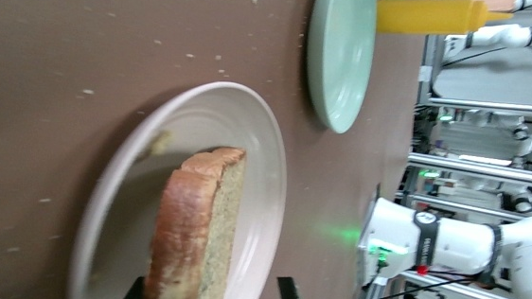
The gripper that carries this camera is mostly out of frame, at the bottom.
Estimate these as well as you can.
[request] Are the gripper fingertips closer than 80 centimetres to the plate at column 344, row 15? Answer yes or no.
[reply] Yes
